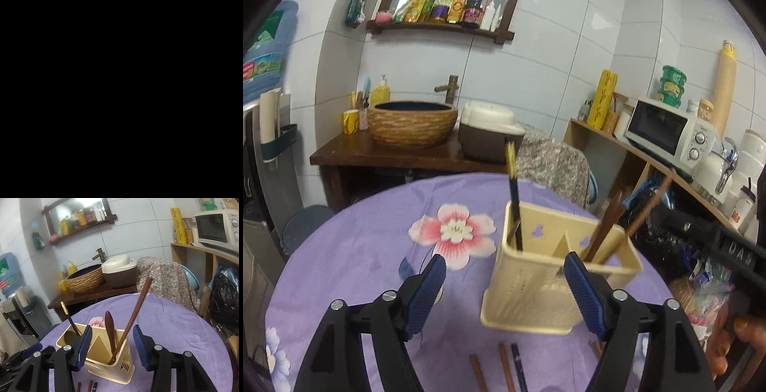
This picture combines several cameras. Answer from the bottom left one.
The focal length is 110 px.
In camera coordinates, the cream plastic utensil holder at (x=112, y=366) has a depth of 12.4 centimeters.
In camera coordinates, the dark spoon at (x=69, y=337) has a depth of 20.8 centimeters.
In camera coordinates, the shorter dark wooden handle at (x=109, y=327) has a depth of 17.1 centimeters.
In camera coordinates, point (x=194, y=273) has a depth of 91.7 centimeters.
